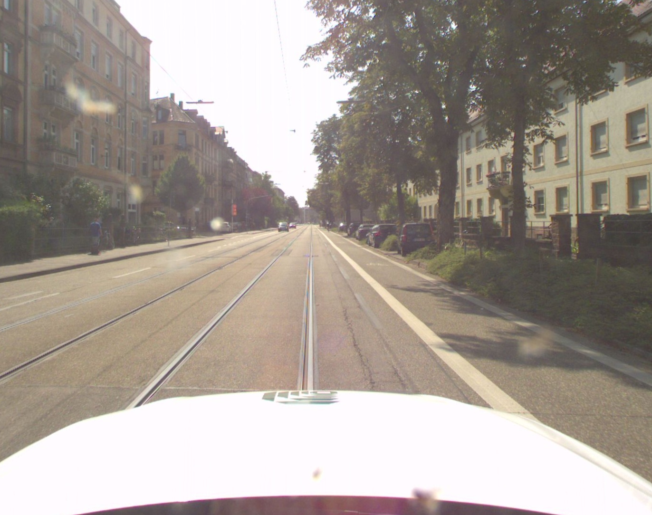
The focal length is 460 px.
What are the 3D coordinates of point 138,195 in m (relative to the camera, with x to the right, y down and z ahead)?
(-18.59, -6.04, 43.66)

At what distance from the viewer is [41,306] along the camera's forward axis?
27.5 feet

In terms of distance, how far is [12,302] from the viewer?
28.8ft

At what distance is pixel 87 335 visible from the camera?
6405 mm

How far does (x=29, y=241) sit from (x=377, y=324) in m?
15.9

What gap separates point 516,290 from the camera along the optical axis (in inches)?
369

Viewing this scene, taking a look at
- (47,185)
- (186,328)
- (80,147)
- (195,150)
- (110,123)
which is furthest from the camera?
(195,150)

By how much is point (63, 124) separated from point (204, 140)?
141 ft

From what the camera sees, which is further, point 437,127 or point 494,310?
point 437,127

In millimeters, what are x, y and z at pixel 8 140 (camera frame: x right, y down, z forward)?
(-18371, -6610, 24777)

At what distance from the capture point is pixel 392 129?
23.3 meters

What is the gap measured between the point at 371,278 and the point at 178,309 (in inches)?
245

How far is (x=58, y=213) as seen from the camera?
70.6 ft

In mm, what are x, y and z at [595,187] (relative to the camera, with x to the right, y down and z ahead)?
(14040, -3704, 25159)

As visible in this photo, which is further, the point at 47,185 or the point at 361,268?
the point at 47,185

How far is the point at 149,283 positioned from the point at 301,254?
10925 millimetres

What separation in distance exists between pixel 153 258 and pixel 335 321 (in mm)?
15747

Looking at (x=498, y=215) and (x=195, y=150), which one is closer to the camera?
(x=498, y=215)

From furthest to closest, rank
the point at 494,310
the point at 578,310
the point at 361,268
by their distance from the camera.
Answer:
1. the point at 361,268
2. the point at 494,310
3. the point at 578,310

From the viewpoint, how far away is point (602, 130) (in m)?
24.5

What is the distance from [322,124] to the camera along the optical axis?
54.8m

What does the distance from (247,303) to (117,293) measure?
327 cm

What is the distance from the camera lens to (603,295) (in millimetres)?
7300
